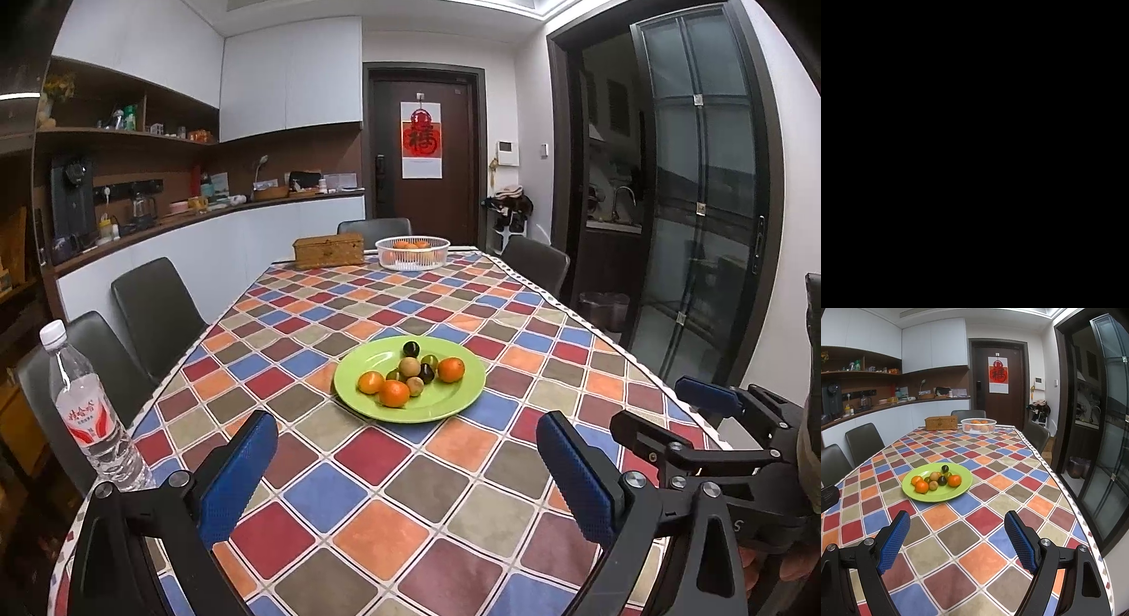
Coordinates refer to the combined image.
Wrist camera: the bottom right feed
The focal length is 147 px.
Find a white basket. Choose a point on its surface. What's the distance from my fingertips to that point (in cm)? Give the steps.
Where the fingertips would meet: pixel (958, 511), depth ≈ 12.9 cm
White basket: pixel (978, 430), depth ≈ 94.3 cm
Forward = object depth - fingertip depth = 94.3 - 12.9 = 81.4 cm
Right of the fingertips ≈ 13.9 cm
Down from the fingertips ≈ -31.0 cm
Straight-line distance = sqrt(forward^2 + right^2 + down^2) = sqrt(81.4^2 + 13.9^2 + (-31.0)^2) = 88.2 cm
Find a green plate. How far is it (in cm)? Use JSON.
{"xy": [955, 493], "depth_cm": 38.7}
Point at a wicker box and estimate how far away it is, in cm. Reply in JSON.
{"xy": [941, 422], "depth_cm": 109.1}
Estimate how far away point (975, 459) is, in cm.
61.2
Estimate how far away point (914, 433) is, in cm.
107.9
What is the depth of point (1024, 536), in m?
0.08
